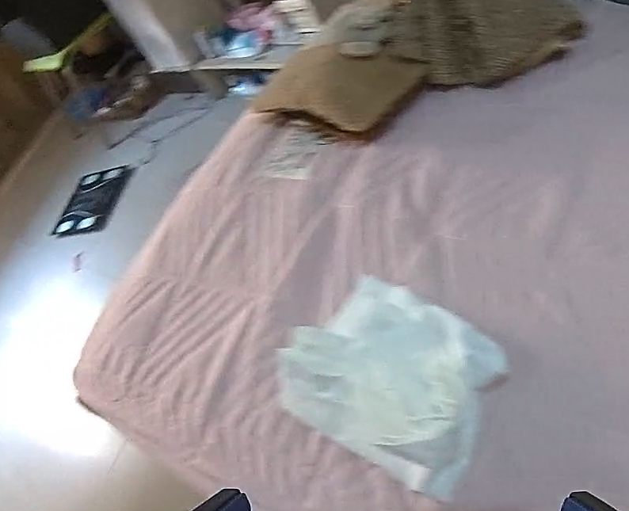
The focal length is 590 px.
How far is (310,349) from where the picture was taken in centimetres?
49.4

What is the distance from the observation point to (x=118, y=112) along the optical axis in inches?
76.79

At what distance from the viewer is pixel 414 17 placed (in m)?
0.67

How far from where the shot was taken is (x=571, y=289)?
489 millimetres

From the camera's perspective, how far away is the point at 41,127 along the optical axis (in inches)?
86.33

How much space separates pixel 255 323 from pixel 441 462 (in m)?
0.26

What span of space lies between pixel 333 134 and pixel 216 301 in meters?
0.25

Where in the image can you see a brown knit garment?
(464, 16)

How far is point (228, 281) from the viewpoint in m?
0.67

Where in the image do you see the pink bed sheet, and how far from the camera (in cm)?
(616, 181), 53.8 cm

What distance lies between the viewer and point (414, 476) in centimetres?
42.4

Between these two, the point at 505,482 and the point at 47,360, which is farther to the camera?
the point at 47,360

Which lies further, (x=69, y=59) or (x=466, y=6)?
(x=69, y=59)

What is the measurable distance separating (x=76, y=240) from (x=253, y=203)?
121.1 cm

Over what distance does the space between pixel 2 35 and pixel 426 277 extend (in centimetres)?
161.5

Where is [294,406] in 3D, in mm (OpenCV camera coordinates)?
(-19, 129, 507)

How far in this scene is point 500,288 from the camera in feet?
1.70

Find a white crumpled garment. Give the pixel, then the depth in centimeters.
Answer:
[394, 380], 45.3 centimeters

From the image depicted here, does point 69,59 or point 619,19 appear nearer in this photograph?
point 619,19

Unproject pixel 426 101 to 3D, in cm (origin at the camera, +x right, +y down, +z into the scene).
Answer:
(13.1, -19.2, 71.4)
